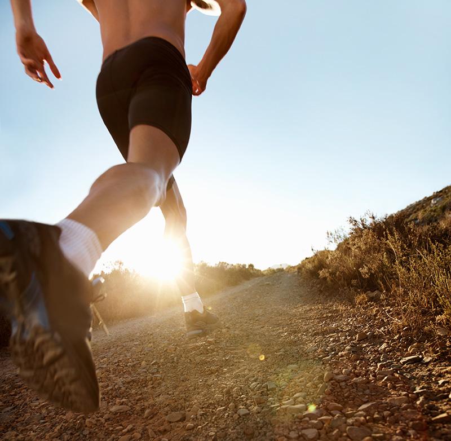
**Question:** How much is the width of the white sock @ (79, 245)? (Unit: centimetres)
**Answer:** 7.0 centimetres wide.

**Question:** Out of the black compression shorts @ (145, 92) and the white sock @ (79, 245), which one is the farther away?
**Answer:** The more distant is the black compression shorts.

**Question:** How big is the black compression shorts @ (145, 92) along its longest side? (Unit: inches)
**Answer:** I'd say 16.0 inches.

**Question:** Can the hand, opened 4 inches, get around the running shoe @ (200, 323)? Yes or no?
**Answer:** No

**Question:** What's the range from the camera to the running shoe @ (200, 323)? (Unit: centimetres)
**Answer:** Close to 173.8 centimetres.

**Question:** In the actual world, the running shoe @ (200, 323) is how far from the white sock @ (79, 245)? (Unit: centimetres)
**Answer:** About 114.5 centimetres apart.

